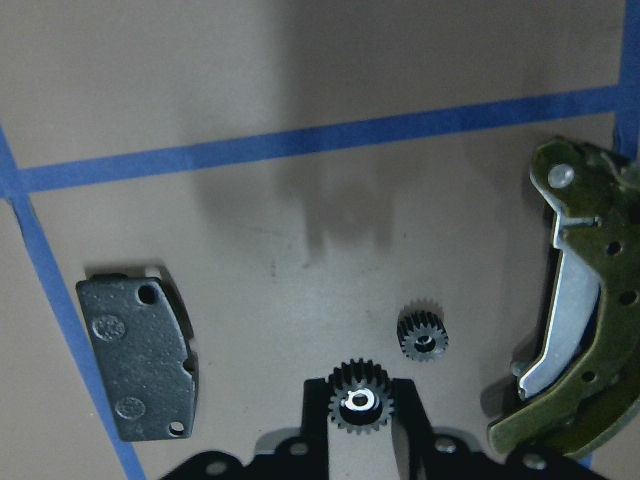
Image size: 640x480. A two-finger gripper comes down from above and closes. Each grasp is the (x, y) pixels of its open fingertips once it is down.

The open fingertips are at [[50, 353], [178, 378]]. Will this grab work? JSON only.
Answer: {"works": false, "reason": "finger_hits_object"}

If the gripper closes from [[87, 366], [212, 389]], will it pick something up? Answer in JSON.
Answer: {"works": true}

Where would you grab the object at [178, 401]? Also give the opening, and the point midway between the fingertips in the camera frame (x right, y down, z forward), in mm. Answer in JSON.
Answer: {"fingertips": [[80, 359], [219, 354]], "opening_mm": 64, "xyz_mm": [-80, 53, 214]}

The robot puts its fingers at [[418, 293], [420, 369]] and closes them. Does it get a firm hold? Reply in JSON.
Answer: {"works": true}

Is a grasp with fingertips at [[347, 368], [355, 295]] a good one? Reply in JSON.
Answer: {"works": false, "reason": "misses"}

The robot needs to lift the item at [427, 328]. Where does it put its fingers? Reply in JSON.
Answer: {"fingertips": [[376, 348], [466, 316]]}

